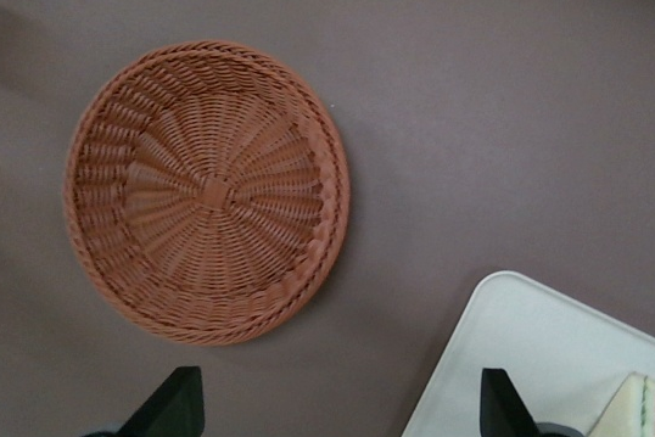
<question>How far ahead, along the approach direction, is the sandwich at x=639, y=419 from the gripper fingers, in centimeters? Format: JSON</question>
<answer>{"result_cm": 26.6}</answer>
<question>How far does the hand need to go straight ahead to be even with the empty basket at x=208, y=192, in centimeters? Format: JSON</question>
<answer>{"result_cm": 34.0}</answer>
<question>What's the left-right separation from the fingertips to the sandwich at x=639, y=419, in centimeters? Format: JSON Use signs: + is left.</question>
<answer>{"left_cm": -26.7}</answer>
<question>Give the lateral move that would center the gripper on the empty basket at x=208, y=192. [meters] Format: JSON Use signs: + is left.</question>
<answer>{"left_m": 0.166}</answer>
